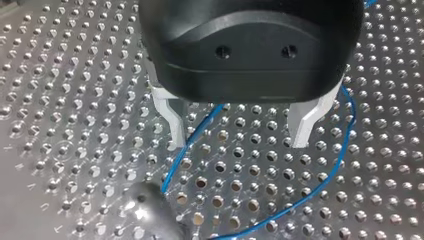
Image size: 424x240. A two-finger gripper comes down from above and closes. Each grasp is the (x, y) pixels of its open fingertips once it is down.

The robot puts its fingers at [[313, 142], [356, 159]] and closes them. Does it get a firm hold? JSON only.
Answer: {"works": true}

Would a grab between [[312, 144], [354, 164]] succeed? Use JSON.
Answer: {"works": true}

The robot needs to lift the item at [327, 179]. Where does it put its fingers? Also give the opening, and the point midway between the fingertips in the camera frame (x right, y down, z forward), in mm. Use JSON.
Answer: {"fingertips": [[319, 145], [348, 162]], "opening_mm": 26, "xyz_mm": [98, 20, 253]}

